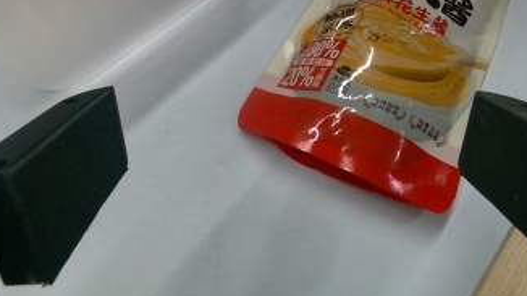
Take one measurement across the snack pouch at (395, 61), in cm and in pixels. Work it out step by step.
True size ≈ 8.9 cm
Edge pixels: (294, 28), (477, 88)
Apparent size = √((477 - 294)² + (88 - 28)²) = 193 px
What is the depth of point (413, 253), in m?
0.129
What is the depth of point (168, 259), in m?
0.135
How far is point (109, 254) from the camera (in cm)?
13.8
